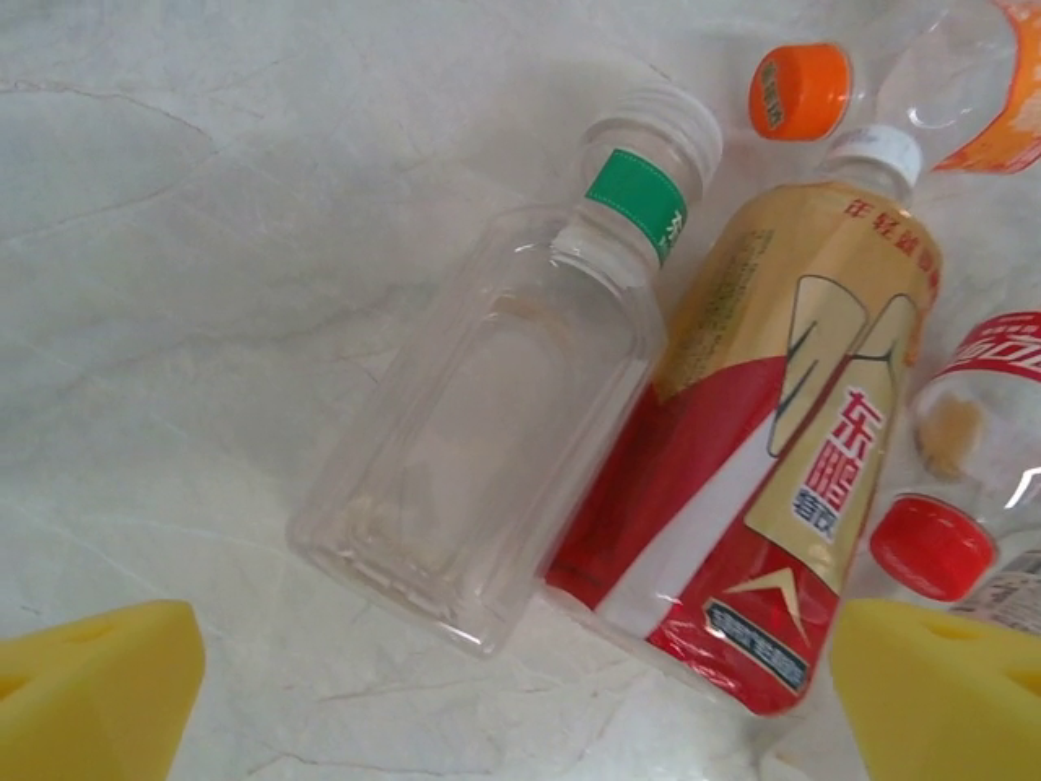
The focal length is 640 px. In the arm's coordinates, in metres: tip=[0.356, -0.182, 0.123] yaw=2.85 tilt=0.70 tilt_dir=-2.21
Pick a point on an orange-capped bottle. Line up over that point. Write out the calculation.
Orange-capped bottle: pixel (960, 98)
Spot straight below the gripper: (455, 598)
Error right in the picture ≈ 0.166 m
Error up in the picture ≈ 0.150 m
Picture right, in the arm's axes = (cos(yaw), sin(yaw)) = (cos(2.85), sin(2.85)) = (-0.958, 0.287)
Picture up, in the arm's axes = (-sin(yaw), cos(yaw)) = (-0.287, -0.958)
Move = error right · picture right + error up · picture up = 0.166 · (-0.958, 0.287) + 0.150 · (-0.287, -0.958) = (-0.202, -0.096) m
Goal = tip + move = (0.356, -0.182) + (-0.202, -0.096) = (0.154, -0.278) m
Length of the move = √((-0.202)² + (-0.096)²) = 0.224 m
Lined up before the move (within 0.02 m)? 0.224 ≥ 0.02, so no
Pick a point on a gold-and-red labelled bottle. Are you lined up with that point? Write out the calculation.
Gold-and-red labelled bottle: pixel (765, 490)
Spot straight below the gripper: (455, 598)
Error right in the picture ≈ 0.071 m
Error up in the picture ≈ 0.022 m
Picture right, in the arm's axes = (cos(yaw), sin(yaw)) = (cos(2.85), sin(2.85)) = (-0.958, 0.287)
Picture up, in the arm's axes = (-sin(yaw), cos(yaw)) = (-0.287, -0.958)
Move = error right · picture right + error up · picture up = 0.071 · (-0.958, 0.287) + 0.022 · (-0.287, -0.958) = (-0.074, -0.001) m
Goal = tip + move = (0.356, -0.182) + (-0.074, -0.001) = (0.282, -0.183) m
Length of the move = √((-0.074)² + (-0.001)²) = 0.074 m
Lined up (within 0.02 m)? 0.074 ≥ 0.02, so no
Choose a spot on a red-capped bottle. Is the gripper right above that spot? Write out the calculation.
Red-capped bottle: pixel (960, 472)
Spot straight below the gripper: (455, 598)
Error right in the picture ≈ 0.165 m
Error up in the picture ≈ 0.030 m
Picture right, in the arm's axes = (cos(yaw), sin(yaw)) = (cos(2.85), sin(2.85)) = (-0.958, 0.287)
Picture up, in the arm's axes = (-sin(yaw), cos(yaw)) = (-0.287, -0.958)
Move = error right · picture right + error up · picture up = 0.165 · (-0.958, 0.287) + 0.030 · (-0.287, -0.958) = (-0.167, 0.019) m
Goal = tip + move = (0.356, -0.182) + (-0.167, 0.019) = (0.189, -0.163) m
Length of the move = √((-0.167)² + 0.019²) = 0.168 m
Lined up (within 0.02 m)? 0.168 ≥ 0.02, so no
